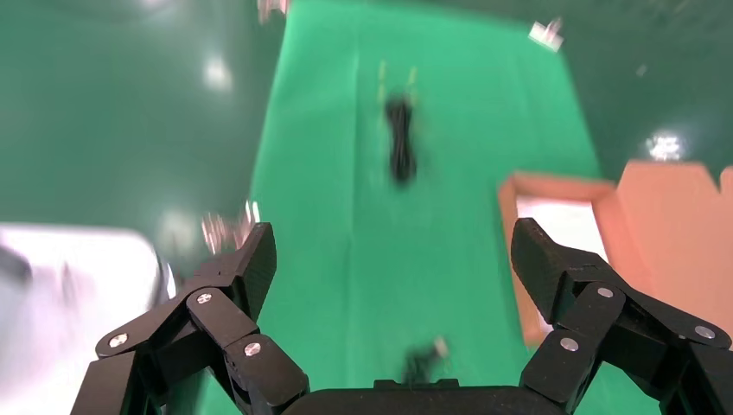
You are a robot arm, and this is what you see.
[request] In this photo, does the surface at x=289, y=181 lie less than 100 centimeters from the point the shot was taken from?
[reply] Yes.
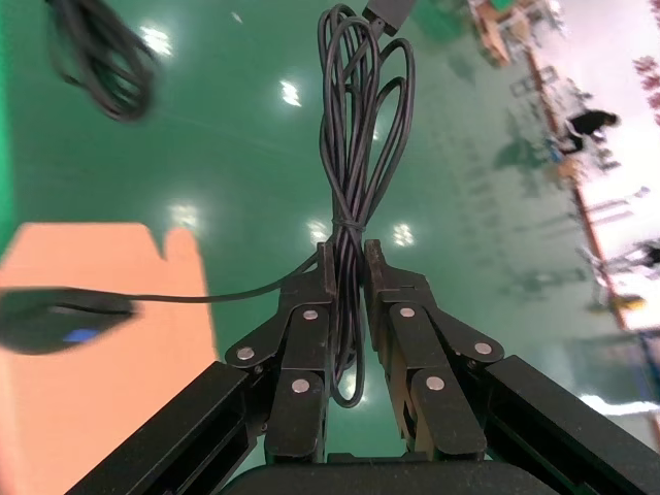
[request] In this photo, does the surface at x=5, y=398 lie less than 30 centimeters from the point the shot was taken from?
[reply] No.
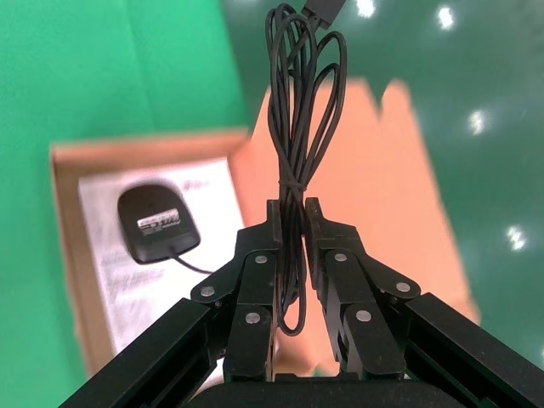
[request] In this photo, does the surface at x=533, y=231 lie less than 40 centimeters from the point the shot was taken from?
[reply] No.
